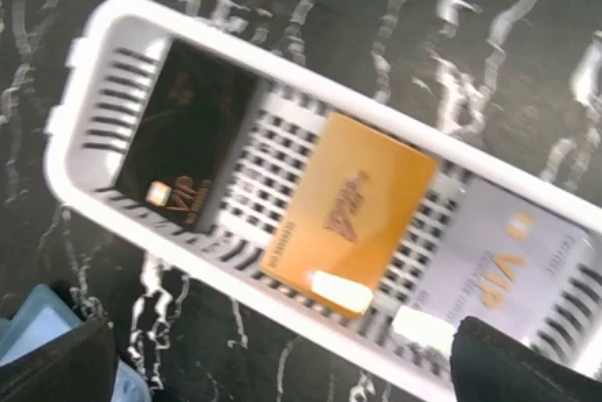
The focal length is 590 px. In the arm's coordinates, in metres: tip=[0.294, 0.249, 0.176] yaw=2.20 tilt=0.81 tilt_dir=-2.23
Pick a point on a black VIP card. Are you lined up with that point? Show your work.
Black VIP card: pixel (179, 158)
Where the gripper would land if it went straight down: (365, 262)
Gap right in the image ≈ -0.098 m
Gap up in the image ≈ 0.051 m
Image right, in the arm's axes = (cos(yaw), sin(yaw)) = (cos(2.20), sin(2.20)) = (-0.589, 0.808)
Image up, in the arm's axes = (-sin(yaw), cos(yaw)) = (-0.808, -0.589)
Move = gap right · image right + gap up · image up = -0.098 · (-0.589, 0.808) + 0.051 · (-0.808, -0.589) = (0.017, -0.109) m
Goal = tip + move = (0.294, 0.249) + (0.017, -0.109) = (0.311, 0.140) m
Distance to move = √(0.017² + (-0.109)²) = 0.110 m
Lined up (within 0.02 m)? 0.110 ≥ 0.02, so no
